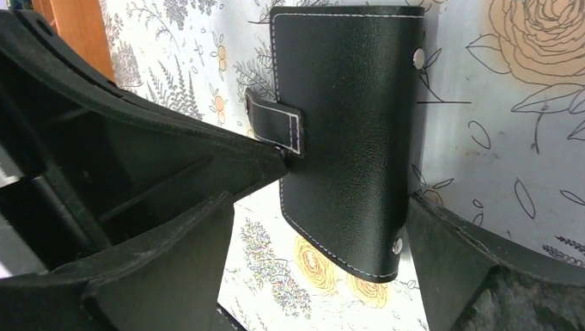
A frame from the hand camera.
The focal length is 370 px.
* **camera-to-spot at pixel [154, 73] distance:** 0.360 m
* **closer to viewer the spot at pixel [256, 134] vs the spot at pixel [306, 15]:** the spot at pixel [306, 15]
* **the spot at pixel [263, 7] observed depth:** 0.198 m
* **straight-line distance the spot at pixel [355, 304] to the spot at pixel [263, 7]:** 0.166 m
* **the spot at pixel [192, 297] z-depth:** 0.107 m
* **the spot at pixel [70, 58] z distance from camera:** 0.154 m
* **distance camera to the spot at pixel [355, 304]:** 0.198 m
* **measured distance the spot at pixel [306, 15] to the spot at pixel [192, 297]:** 0.106 m
